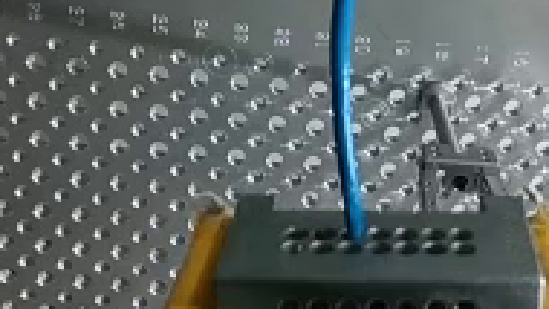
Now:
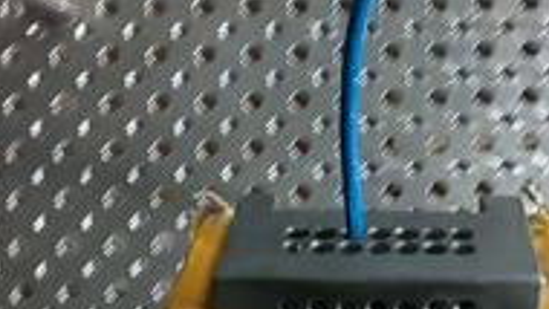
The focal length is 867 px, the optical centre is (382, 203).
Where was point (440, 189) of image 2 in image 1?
out of view
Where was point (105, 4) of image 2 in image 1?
out of view
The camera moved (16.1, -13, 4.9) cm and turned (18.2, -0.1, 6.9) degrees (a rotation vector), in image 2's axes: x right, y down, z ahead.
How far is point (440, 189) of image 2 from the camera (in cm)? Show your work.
In image 1: out of view, so can't triangulate
Depth by eye ≈ 39.7 cm
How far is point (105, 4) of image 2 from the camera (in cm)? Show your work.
In image 1: out of view, so can't triangulate
Depth by eye ≈ 38.6 cm
